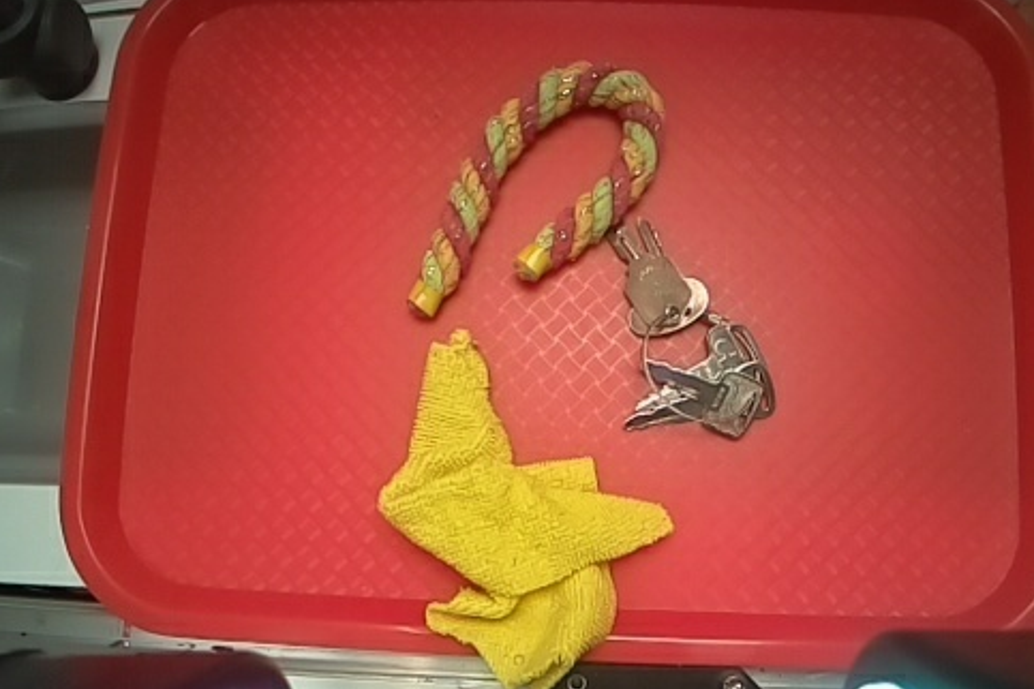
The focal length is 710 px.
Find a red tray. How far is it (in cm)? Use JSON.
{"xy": [1009, 307], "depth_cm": 30.7}
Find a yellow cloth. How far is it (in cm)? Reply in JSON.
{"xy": [512, 525], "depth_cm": 28.6}
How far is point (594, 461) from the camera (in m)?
0.302
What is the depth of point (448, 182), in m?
0.318
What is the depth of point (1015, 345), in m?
0.304
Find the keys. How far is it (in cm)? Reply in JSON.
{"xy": [698, 384], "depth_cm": 30.5}
